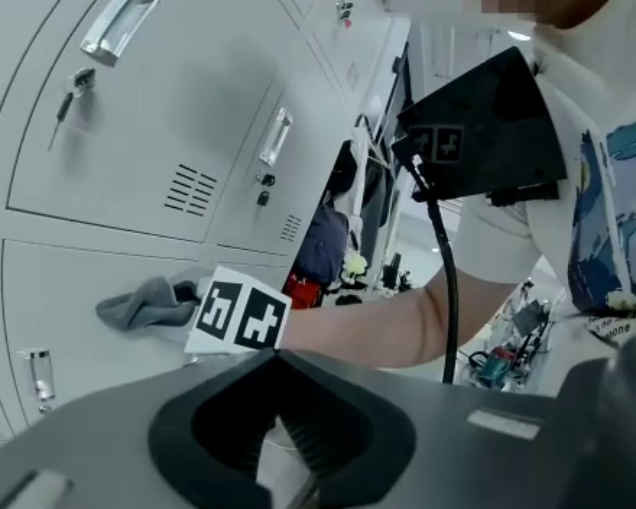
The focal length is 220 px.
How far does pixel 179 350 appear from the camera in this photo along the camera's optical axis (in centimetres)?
34.7

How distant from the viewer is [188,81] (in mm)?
187

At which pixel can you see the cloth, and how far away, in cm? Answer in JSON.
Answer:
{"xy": [149, 302], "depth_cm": 22.2}

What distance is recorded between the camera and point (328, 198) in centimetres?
111.9

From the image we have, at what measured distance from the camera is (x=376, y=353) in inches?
10.49

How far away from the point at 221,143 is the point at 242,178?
7.0 cm

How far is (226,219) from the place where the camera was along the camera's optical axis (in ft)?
1.09

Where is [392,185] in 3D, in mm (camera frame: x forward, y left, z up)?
(1386, -493, 441)

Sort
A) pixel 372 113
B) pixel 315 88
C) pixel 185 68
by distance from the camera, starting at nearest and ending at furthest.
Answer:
pixel 185 68, pixel 315 88, pixel 372 113

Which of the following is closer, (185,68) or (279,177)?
(185,68)

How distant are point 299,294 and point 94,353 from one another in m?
0.88

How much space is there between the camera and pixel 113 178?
0.533ft

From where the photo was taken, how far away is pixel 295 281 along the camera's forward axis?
1.02m

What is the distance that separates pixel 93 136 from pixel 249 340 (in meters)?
0.25

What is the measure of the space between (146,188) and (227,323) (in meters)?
0.19

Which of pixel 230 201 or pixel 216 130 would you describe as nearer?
pixel 216 130

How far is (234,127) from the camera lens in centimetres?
27.4

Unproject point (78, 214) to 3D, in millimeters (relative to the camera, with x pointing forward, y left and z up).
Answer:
(142, 243, 41)
